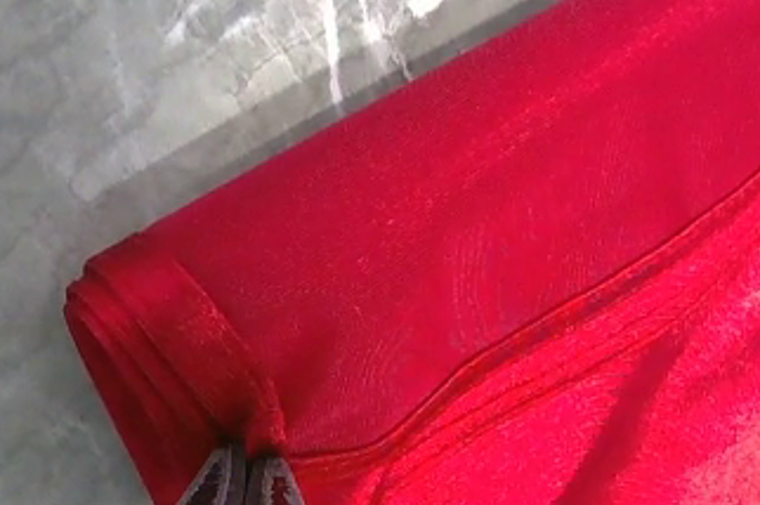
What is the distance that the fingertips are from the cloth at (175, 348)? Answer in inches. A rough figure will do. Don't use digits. One inch.
